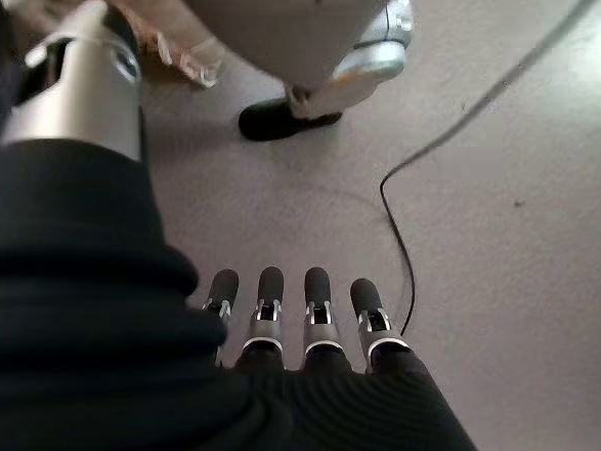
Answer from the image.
- Is distance camera to pixel (259, 265) smaller than 130 centimetres? Yes or no?
- yes
- Which object, pixel (168, 197) or pixel (363, 270), has more distance to the camera?
- pixel (363, 270)
- Find the distance between pixel (420, 41) and the camera. Report lengths in centimetres.
- approx. 55.6 centimetres
- What's the spatial distance between pixel (168, 197) and pixel (420, 41) (centimetres)?
- approx. 50.5 centimetres
- Kindly provide the distance between pixel (363, 270) and pixel (259, 265). Report lengths in centimetres.
- approx. 20.1 centimetres
